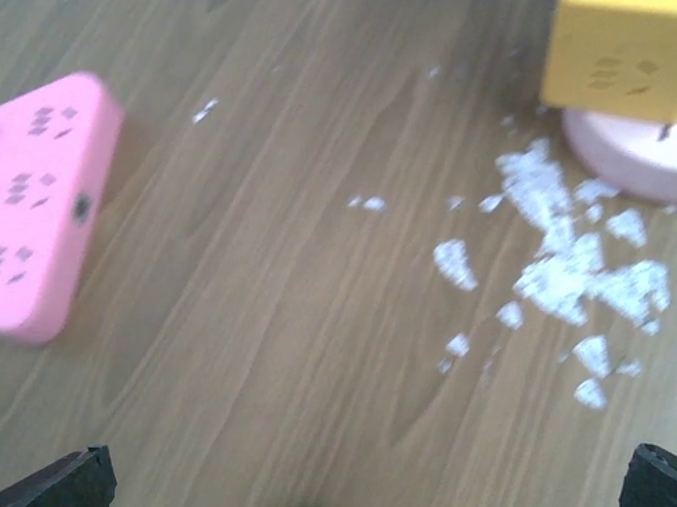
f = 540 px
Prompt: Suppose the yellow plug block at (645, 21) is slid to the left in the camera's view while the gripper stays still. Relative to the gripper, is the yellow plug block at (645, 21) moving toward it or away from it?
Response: toward it

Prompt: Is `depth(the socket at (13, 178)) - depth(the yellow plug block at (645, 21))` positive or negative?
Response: positive

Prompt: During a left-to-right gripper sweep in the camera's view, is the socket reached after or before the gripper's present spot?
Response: before

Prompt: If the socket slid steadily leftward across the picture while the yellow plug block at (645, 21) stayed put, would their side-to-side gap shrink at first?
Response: no

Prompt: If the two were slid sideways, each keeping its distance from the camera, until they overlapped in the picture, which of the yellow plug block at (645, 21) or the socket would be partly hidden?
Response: the socket

